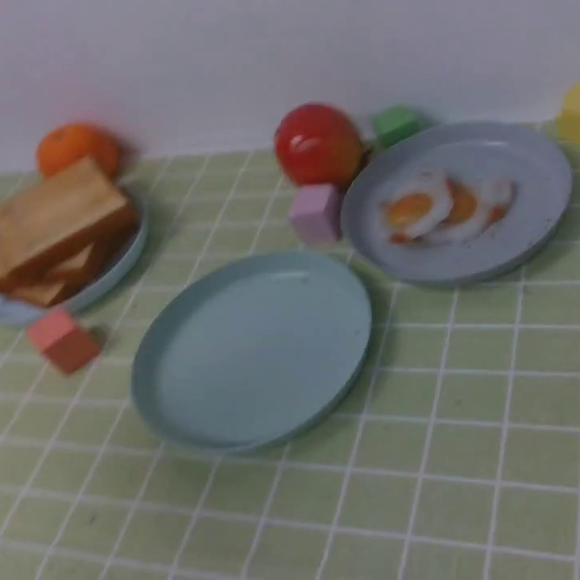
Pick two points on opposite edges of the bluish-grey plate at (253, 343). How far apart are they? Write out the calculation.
True size ≈ 18.3 cm
Opposite edges: (144, 420), (362, 286)
Size in pixels = √((362 − 144)² + (420 − 286)²) = 256 px
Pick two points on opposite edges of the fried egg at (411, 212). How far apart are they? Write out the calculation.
True size ≈ 6.3 cm
Opposite edges: (390, 231), (448, 182)
Size in pixels = √((448 − 390)² + (231 − 182)²) = 76 px
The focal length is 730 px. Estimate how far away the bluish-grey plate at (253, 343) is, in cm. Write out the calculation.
Distance = focal length × true size ÷ size in pixels = 730 × 18.3 ÷ 256 = 52.2 cm
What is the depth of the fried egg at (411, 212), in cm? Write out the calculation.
Distance = focal length × true size ÷ size in pixels = 730 × 6.3 ÷ 76 = 60.5 cm
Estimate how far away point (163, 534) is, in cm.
47.2
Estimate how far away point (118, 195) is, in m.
0.656
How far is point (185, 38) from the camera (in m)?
0.670
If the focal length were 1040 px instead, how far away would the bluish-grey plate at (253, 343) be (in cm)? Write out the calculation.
Distance = focal length × true size ÷ size in pixels = 1040 × 18.3 ÷ 256 = 74.3 cm
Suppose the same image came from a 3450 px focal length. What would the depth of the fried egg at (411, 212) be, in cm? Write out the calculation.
Distance = focal length × true size ÷ size in pixels = 3450 × 6.3 ÷ 76 = 286.0 cm
